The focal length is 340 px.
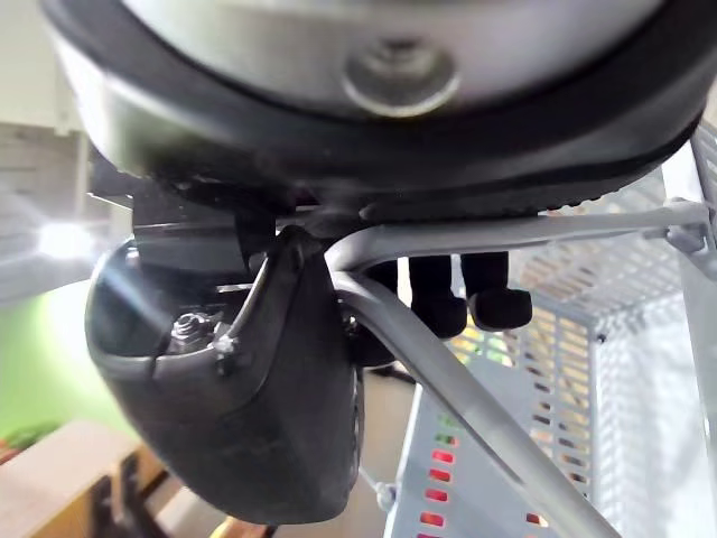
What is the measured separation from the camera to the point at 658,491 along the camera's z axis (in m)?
0.252

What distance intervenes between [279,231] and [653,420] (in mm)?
351

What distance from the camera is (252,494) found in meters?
0.066

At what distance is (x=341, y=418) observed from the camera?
0.081m

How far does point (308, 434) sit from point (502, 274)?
3.77 inches

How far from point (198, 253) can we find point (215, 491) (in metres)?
0.045

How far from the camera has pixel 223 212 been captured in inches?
2.33

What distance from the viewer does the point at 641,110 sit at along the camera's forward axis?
0.052m

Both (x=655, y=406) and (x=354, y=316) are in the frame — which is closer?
(x=354, y=316)

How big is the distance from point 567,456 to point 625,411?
0.071m

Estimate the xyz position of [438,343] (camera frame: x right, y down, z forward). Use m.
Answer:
(0.019, 0.018, 0.090)

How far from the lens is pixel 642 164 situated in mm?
61

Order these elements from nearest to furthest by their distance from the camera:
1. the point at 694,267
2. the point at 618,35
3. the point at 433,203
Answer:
the point at 618,35
the point at 433,203
the point at 694,267

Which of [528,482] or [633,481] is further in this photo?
[633,481]

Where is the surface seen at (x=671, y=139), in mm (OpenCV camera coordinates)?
(54, -24, 58)

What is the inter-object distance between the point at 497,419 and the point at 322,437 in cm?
4.6

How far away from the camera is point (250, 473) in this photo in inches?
2.43

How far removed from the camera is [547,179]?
0.203 feet

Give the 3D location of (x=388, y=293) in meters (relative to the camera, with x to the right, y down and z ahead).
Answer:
(0.006, 0.005, 0.090)

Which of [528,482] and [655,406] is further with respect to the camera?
[655,406]

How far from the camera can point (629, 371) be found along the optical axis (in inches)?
12.08

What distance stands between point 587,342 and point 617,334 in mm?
30

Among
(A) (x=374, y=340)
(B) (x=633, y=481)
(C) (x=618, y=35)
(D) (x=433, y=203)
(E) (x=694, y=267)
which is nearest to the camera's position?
(C) (x=618, y=35)
